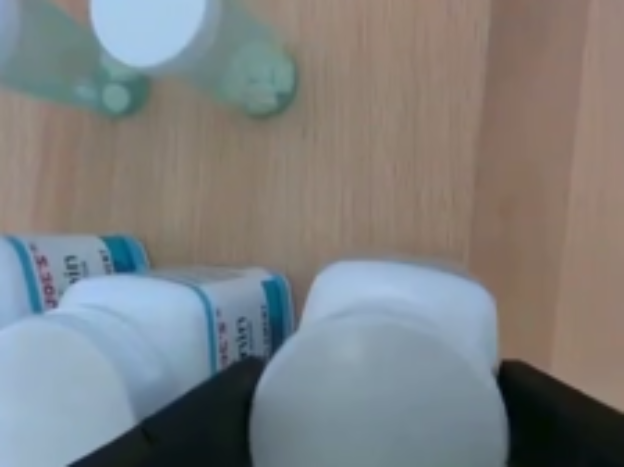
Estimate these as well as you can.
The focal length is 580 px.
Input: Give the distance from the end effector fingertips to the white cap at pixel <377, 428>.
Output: 2.5 cm.
